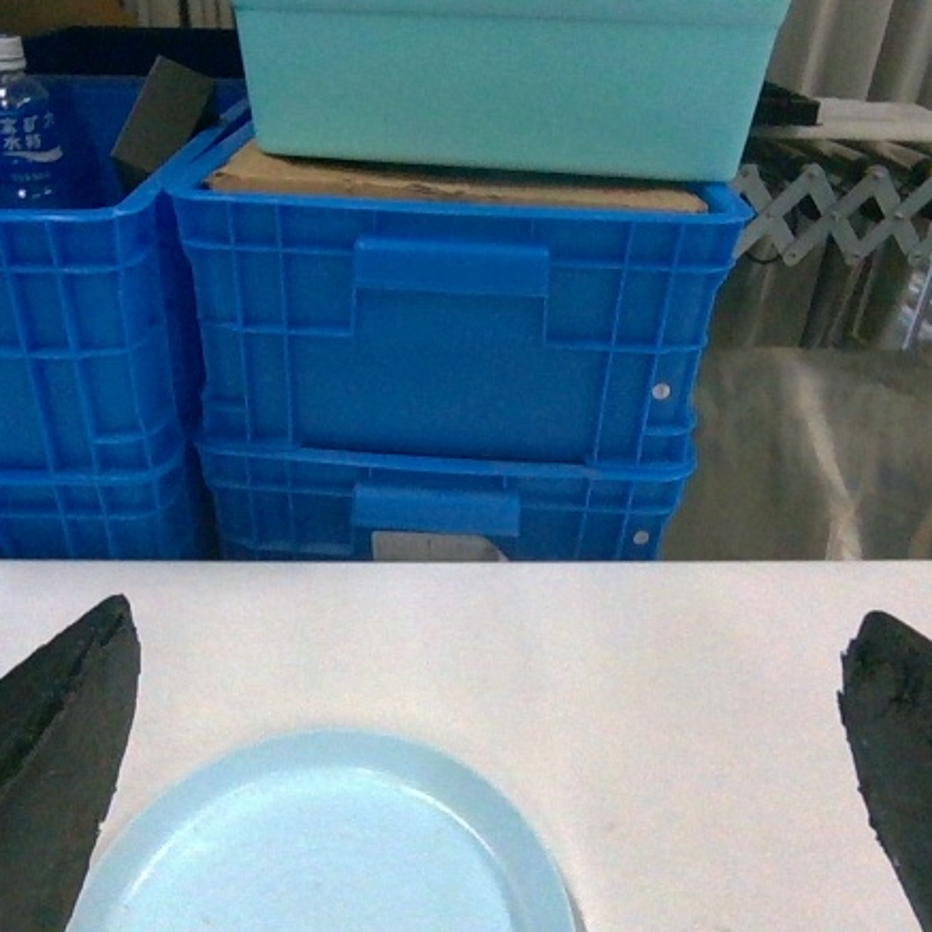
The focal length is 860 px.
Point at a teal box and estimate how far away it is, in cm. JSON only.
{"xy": [506, 69], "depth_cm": 48.4}
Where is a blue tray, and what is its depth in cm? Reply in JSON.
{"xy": [325, 847], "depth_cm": 35.4}
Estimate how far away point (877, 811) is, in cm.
9.4
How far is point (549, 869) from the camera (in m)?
0.343
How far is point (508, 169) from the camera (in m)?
0.530
